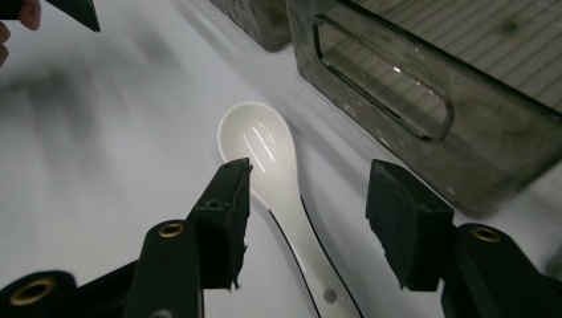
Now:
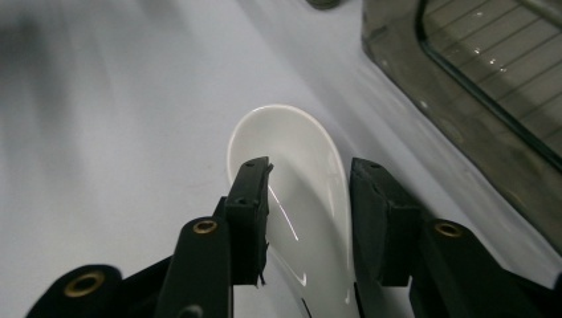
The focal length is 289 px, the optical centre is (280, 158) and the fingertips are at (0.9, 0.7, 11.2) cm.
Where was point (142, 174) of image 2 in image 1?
[153, 163]
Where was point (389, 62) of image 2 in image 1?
[313, 79]
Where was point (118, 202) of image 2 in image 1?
[137, 182]
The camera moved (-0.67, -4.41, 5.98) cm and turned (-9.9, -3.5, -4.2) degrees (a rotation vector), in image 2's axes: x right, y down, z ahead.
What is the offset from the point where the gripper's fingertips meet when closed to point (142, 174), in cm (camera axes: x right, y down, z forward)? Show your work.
Match in image 1: (153, 163)
Lens distortion: small
With the camera's turn undone = (153, 163) rotated by (9.9, 3.5, 4.2) degrees = (174, 105)
Shift in y = 105 − 174 = -69 px
Pixels from centre = 105 − 158 = -53 px
Depth = (focal length × move down − pixels from centre × move ahead) / shift = (289 × (-4.41) − (-53) × 5.98) / (-69) = (-1274.49 − (-316.94)) / (-69) = -957.55 / (-69) = 13.9 cm
Right of the camera = (x − centre x) × depth / focal length = (142 − 280) × 13.9 / 289 = -6.6 cm
Down from the camera = (y − centre y) × depth / focal length = (174 − 158) × 13.9 / 289 = 0.8 cm
From the fingertips = (right, down, depth) − fingertips = (-6.6, 0.8, 13.9) − (0.9, 0.7, 11.2) = (-7.5, 0.1, 2.7) cm
Between the fingers? no
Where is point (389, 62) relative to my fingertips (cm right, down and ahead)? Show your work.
Match in image 1: (313, 79)
Lens distortion: small
With the camera's turn undone = (313, 79) rotated by (9.9, 3.5, 4.2) degrees = (342, 25)
Shift in x = 342 − 389 = -47 px
Pixels from centre = 342 − 280 = 62 px
Depth = (focal length × move right − pixels from centre × move ahead) / shift = (289 × (-0.67) − 62 × 5.98) / (-47) = (-193.63 − 370.76) / (-47) = -564.39 / (-47) = 12.0 cm
Right of the camera = (x − centre x) × depth / focal length = (389 − 280) × 12.0 / 289 = 4.5 cm
Down from the camera = (y − centre y) × depth / focal length = (62 − 158) × 12.0 / 289 = -4.0 cm
From the fingertips = (right, down, depth) − fingertips = (4.5, -4.0, 12.0) − (0.9, 0.7, 11.2) = (3.6, -4.7, 0.8) cm
Between the fingers? no
